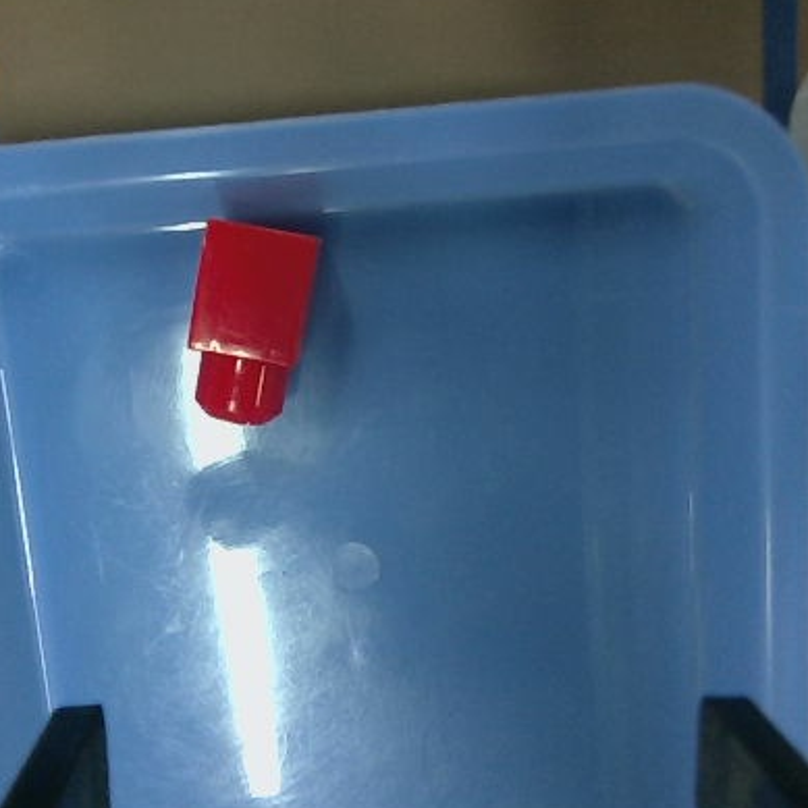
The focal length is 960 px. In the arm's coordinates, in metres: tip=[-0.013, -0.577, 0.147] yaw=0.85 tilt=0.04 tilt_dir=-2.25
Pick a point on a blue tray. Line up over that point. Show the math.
Blue tray: at (414, 622)
Going straight down, the gripper lands at: (384, 500)
Gap right in the picture: about 0.009 m
Gap up in the picture: about -0.041 m
Picture right, in the arm's axes = (cos(yaw), sin(yaw)) = (cos(0.85), sin(0.85)) = (0.660, 0.751)
Picture up, in the arm's axes = (-sin(yaw), cos(yaw)) = (-0.751, 0.660)
Move = gap right * picture right + gap up * picture up = 0.009 * (0.660, 0.751) + (-0.041) * (-0.751, 0.660) = (0.037, -0.020) m
New position = tip + move = (-0.013, -0.577) + (0.037, -0.020) = (0.024, -0.597) m
Distance to move = sqrt(0.037^2 + (-0.020)^2) = 0.042 m
Lined up before moving (within 0.02 m)? 0.042 >= 0.02, so no
